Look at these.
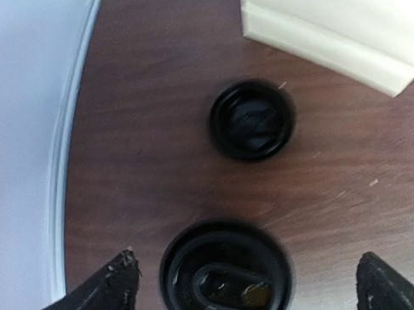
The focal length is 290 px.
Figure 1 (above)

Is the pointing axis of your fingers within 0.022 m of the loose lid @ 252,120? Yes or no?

No

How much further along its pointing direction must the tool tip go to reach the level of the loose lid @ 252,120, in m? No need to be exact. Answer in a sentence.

Along where the gripper points, the separation between its tips and the loose lid @ 252,120 is 0.23 m.

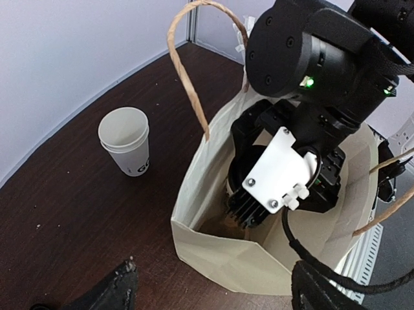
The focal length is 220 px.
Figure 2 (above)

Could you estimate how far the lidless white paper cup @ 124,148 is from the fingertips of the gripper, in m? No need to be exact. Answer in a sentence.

The gap from the gripper tips to the lidless white paper cup @ 124,148 is around 0.29 m.

